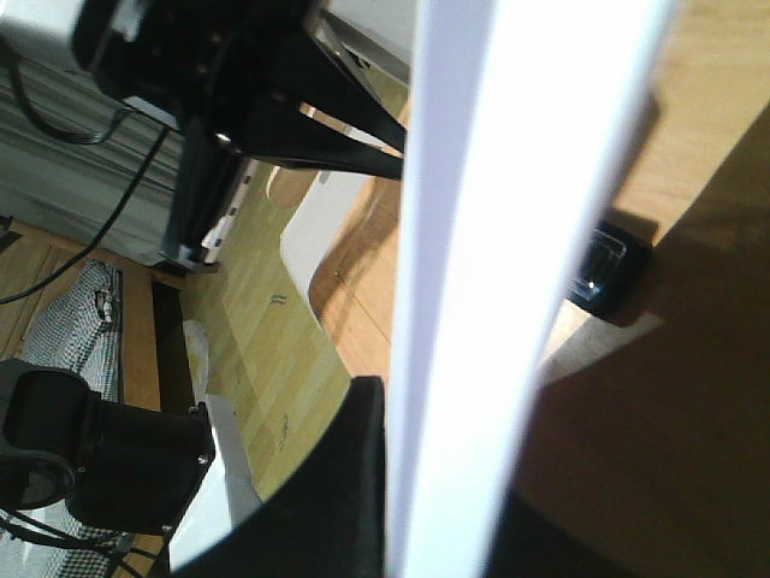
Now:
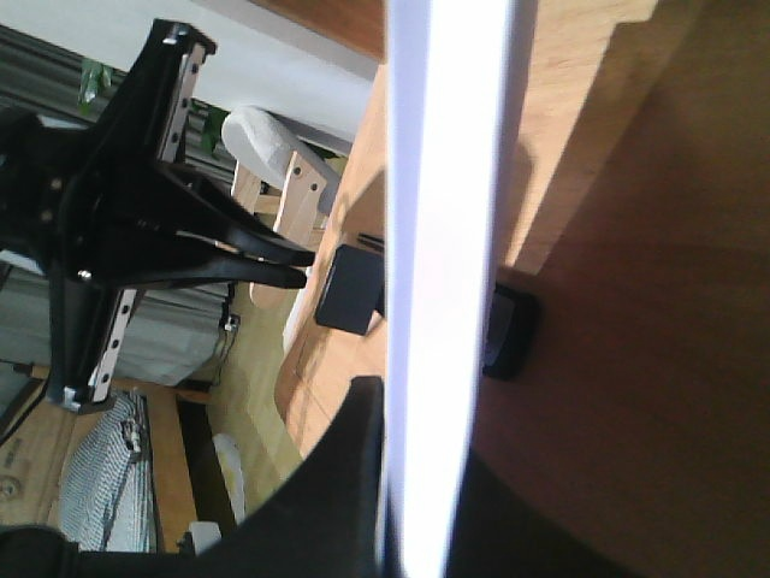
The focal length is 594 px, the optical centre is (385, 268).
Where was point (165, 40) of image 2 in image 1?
out of view
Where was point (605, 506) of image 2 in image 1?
[698, 439]
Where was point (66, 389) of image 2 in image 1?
[182, 246]
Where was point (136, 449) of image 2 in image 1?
[107, 319]
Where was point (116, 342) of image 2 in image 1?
[232, 209]
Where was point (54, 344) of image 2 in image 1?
[177, 200]
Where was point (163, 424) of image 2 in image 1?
[135, 300]
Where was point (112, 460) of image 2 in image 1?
[82, 325]
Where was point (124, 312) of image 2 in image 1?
[245, 182]
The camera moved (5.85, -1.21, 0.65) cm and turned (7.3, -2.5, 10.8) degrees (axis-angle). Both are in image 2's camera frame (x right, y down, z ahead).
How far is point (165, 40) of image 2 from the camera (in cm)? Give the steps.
Match in image 1: out of view, so can't triangulate
Depth by eye ≈ 23.8 cm
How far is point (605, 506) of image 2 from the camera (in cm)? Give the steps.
Match in image 1: (698, 439)
Lens distortion: small
Corrected for the turn = (698, 439) rotated by (-7.3, 2.5, -10.8) degrees = (781, 460)
Parallax in x = 781 − 605 = 176 px
Pixels from centre = 781 − 385 = 396 px
Depth = (focal length × move right − pixels from centre × move ahead) ÷ parallax = (594 × 5.85 − 396 × 0.65) ÷ 176 = (3474.9 − 257.4) ÷ 176 = 3217.5 ÷ 176 = 18.3 cm
